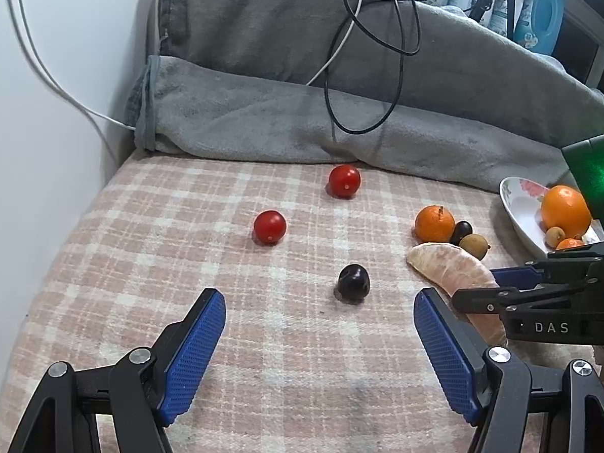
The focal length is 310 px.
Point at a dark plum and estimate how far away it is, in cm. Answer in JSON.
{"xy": [353, 282], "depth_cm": 20.7}
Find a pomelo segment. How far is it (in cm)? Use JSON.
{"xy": [458, 269], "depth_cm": 22.6}
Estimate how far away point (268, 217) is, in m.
0.236
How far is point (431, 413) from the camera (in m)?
0.151
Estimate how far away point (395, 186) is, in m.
0.341
